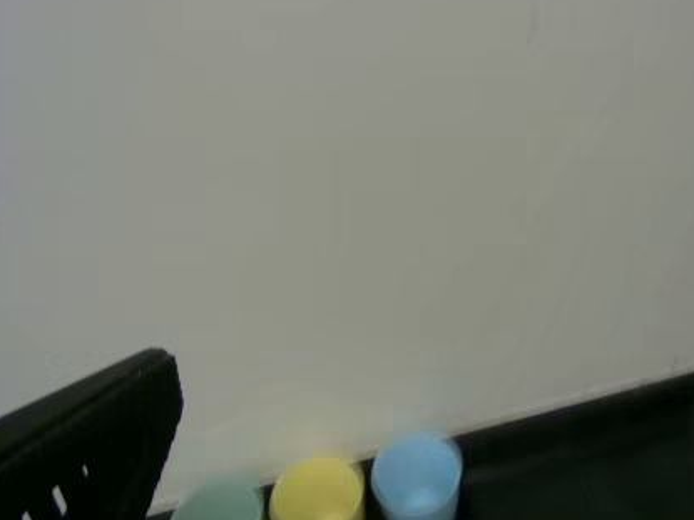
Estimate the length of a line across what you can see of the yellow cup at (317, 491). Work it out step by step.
Real size ≈ 7.8 cm
Opposite edges: (273, 491), (363, 491)
Size in pixels = 363 − 273 = 90 px
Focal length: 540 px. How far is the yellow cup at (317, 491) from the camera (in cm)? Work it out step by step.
Depth = focal length × real size ÷ size in pixels = 540 × 7.8 ÷ 90 = 46.8 cm
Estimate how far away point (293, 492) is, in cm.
46.8
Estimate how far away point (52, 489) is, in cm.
7.5
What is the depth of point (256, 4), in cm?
32.7
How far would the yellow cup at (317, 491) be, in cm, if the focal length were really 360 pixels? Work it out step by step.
Depth = focal length × real size ÷ size in pixels = 360 × 7.8 ÷ 90 = 31.2 cm
